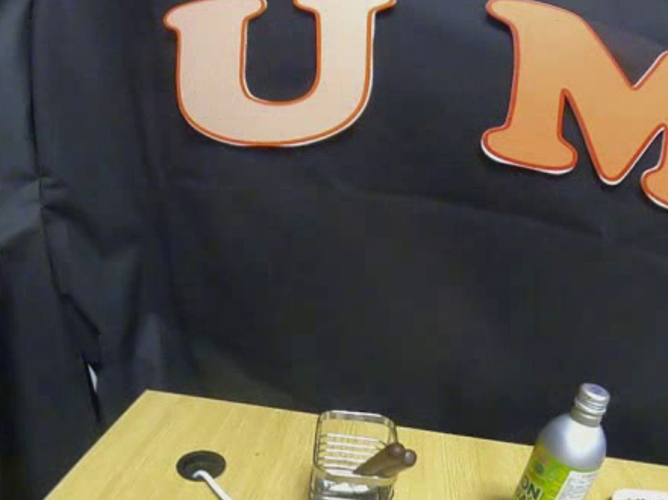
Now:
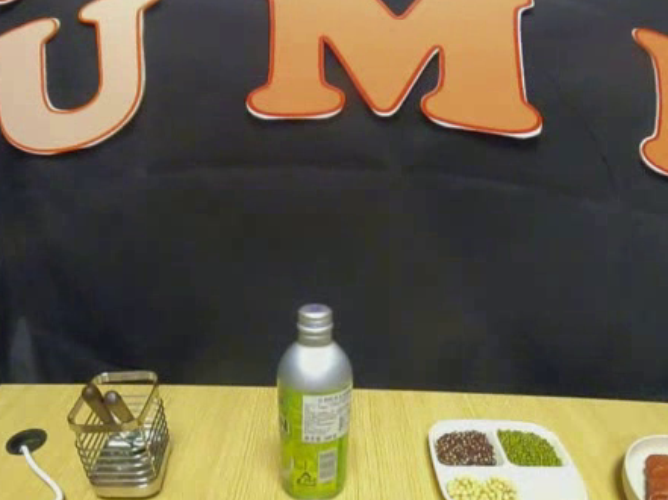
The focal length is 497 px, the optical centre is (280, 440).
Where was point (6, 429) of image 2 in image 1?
[170, 446]
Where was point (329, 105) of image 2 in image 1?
[561, 161]
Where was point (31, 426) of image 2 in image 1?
[201, 447]
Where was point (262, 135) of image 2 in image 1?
[489, 177]
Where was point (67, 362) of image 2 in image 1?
[198, 369]
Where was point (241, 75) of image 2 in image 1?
[474, 108]
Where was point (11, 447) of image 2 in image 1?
[183, 470]
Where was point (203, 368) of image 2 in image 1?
[368, 400]
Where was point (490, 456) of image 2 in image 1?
out of view
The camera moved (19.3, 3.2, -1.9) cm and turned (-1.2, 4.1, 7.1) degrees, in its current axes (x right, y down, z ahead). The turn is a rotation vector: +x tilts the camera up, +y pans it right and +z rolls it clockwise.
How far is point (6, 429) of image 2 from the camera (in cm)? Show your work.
Match in image 1: (170, 446)
Lens distortion: too large to triangulate
Depth by eye ≈ 58.5 cm
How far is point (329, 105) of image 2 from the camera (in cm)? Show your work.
Match in image 1: (561, 161)
Lens distortion: too large to triangulate
Depth by eye ≈ 47.1 cm
